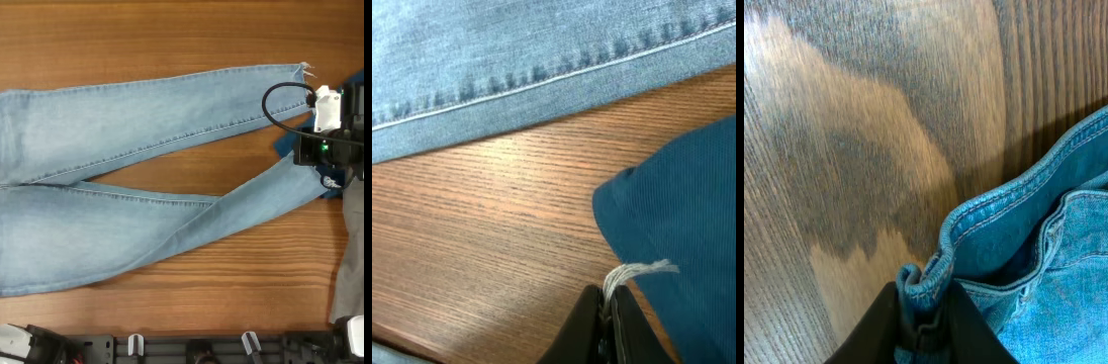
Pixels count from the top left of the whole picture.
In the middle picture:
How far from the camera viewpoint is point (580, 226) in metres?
0.17

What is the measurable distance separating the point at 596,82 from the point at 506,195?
7.9 centimetres

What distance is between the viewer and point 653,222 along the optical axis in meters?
0.14

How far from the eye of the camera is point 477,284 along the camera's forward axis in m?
0.20

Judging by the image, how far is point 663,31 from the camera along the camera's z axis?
0.15 meters

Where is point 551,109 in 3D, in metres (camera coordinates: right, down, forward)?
(-0.001, -0.039, 0.178)

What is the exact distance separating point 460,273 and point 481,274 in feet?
0.05

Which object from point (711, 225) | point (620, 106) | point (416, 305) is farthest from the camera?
point (416, 305)

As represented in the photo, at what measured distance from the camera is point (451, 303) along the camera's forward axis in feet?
0.67

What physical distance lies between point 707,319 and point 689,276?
2.0cm

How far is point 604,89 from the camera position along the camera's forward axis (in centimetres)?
16.5

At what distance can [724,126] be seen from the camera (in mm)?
128

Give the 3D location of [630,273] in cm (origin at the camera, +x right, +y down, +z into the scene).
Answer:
(3.6, 4.3, 15.2)

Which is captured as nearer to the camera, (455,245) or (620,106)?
(620,106)

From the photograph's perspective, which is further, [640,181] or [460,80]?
[460,80]

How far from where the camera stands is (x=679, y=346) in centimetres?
14.3
